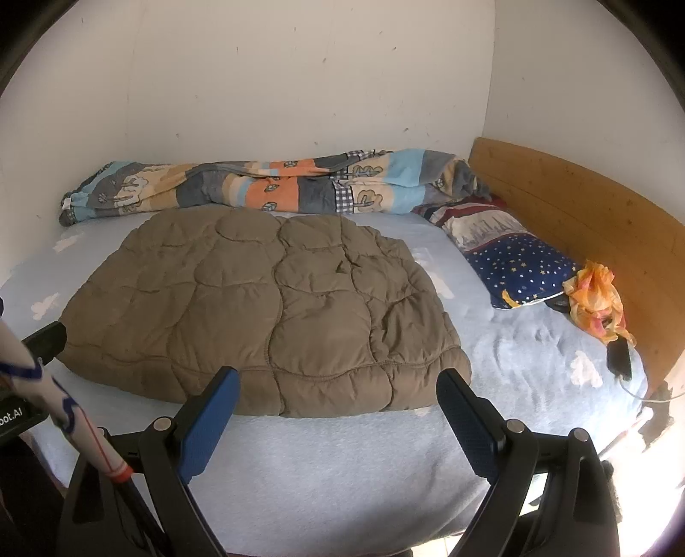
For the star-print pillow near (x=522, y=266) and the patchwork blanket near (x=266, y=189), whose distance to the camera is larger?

the patchwork blanket

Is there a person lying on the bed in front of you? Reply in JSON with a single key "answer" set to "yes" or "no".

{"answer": "no"}

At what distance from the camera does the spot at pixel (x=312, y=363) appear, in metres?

about 0.222 m

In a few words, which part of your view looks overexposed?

The lower right corner

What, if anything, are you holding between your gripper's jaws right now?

The jaws are open and not holding anything.

